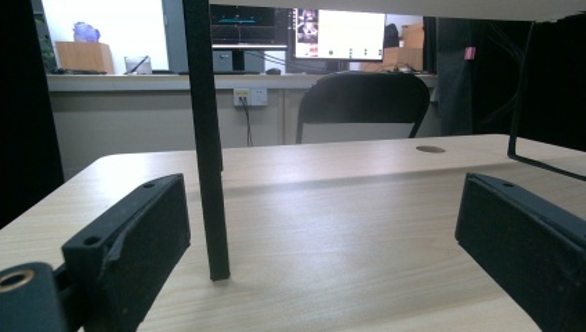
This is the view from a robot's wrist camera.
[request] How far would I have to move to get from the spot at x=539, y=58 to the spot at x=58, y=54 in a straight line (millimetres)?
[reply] 4646 millimetres
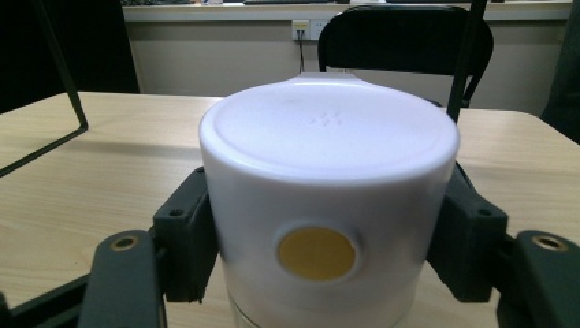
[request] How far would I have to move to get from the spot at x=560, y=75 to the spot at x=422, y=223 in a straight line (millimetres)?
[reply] 1348 millimetres
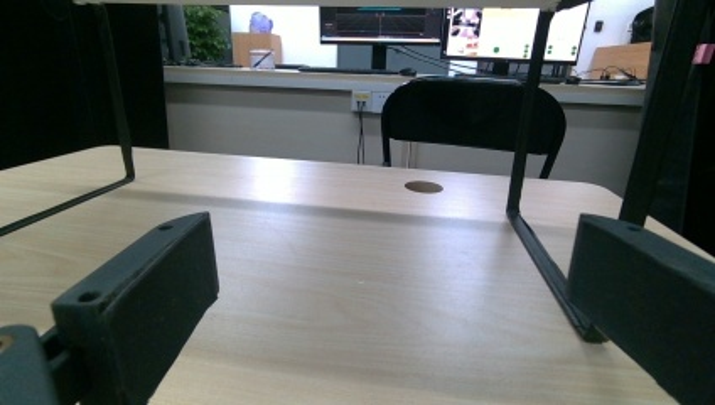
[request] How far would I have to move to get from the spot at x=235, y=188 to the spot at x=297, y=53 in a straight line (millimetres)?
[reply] 4443 millimetres
